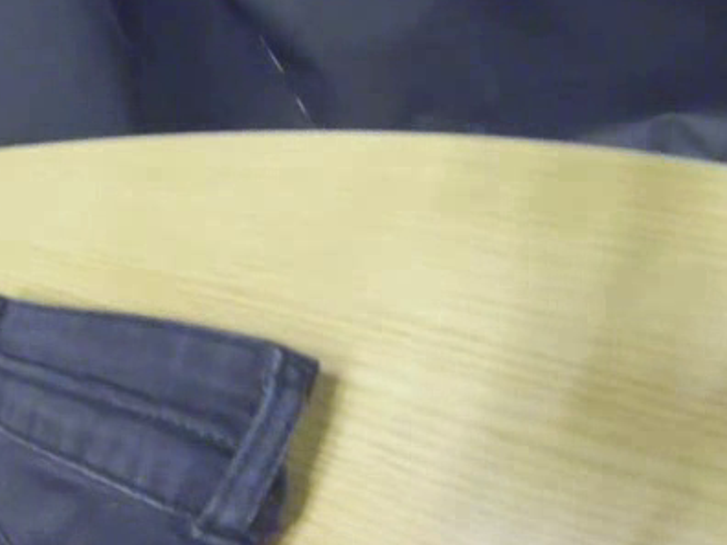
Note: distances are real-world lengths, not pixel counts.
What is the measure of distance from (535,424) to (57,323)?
14.3 cm

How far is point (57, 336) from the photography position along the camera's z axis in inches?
6.45

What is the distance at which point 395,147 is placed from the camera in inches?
6.75

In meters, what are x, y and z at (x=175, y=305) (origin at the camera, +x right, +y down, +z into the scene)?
(-0.060, 0.012, 0.181)

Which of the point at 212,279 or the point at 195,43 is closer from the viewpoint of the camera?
the point at 212,279

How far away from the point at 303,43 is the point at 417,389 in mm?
666

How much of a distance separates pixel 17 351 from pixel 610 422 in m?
0.178

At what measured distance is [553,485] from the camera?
117 millimetres

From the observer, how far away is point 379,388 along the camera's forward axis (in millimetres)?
143

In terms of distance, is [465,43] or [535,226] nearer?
[535,226]

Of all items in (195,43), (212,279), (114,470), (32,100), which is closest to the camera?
(114,470)

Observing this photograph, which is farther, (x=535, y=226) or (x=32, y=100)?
(x=32, y=100)

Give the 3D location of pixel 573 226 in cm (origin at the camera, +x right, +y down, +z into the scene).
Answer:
(5.4, -1.3, 14.1)

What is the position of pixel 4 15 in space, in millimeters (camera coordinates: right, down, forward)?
(-277, -265, 393)

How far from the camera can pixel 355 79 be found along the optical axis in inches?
29.24

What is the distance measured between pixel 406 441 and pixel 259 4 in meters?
0.669

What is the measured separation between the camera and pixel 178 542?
0.398ft

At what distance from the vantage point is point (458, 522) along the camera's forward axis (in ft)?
0.397

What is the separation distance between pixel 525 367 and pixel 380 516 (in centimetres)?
5.1

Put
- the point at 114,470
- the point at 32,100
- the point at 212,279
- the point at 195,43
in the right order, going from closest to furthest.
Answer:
1. the point at 114,470
2. the point at 212,279
3. the point at 32,100
4. the point at 195,43

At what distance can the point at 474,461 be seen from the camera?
0.414ft

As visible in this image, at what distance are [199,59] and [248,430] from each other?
57.5cm

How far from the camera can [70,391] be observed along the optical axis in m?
0.152
